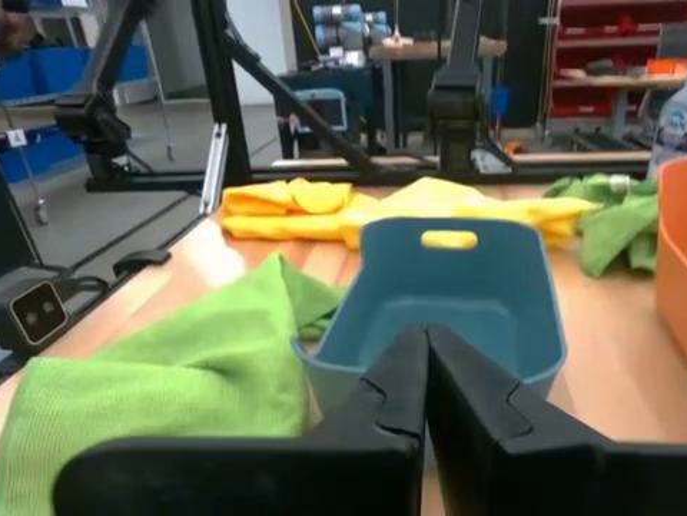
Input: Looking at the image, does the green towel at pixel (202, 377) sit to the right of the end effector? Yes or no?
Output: No
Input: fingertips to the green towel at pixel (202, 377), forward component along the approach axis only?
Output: Around 0.143 m
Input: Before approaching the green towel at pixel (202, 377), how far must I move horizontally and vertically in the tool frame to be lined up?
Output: Left 0.124 m, down 0.110 m
